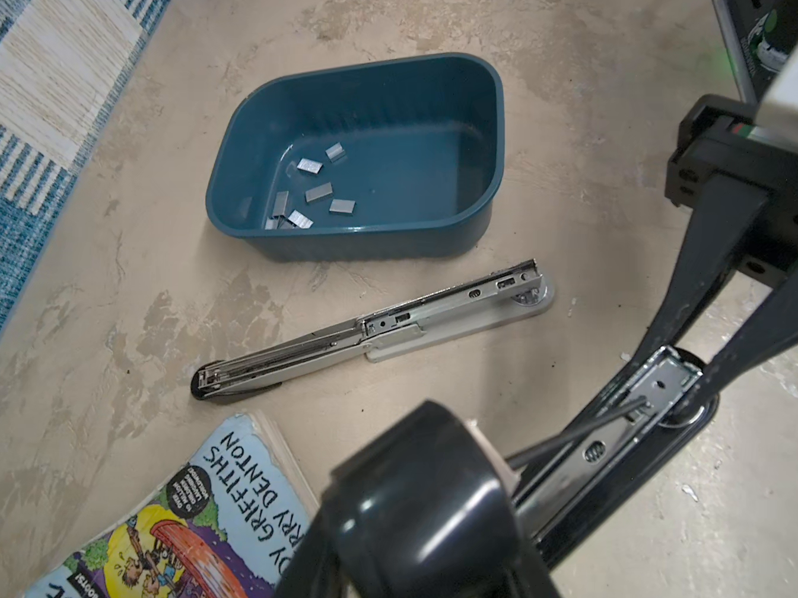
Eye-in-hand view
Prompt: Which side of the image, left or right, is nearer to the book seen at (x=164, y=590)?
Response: left

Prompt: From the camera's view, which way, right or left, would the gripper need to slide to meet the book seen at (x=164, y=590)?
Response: left

